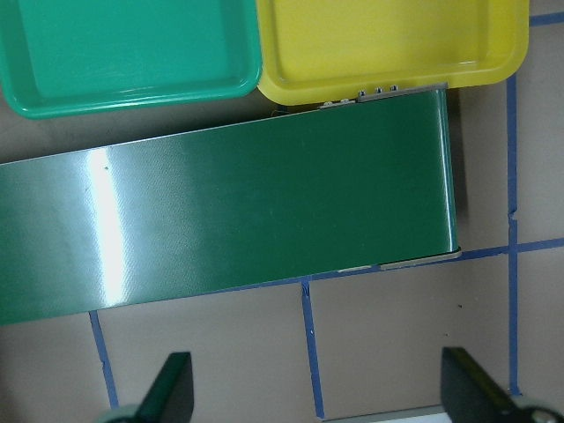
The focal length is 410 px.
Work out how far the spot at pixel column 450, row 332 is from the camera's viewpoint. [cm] 48.4 centimetres
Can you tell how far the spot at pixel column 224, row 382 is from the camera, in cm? 49.3 centimetres
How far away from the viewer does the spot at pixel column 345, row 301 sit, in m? 0.472 metres
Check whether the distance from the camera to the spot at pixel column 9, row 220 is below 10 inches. nope
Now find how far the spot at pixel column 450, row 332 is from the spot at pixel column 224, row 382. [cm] 27.6 centimetres
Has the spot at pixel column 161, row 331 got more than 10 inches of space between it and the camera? yep
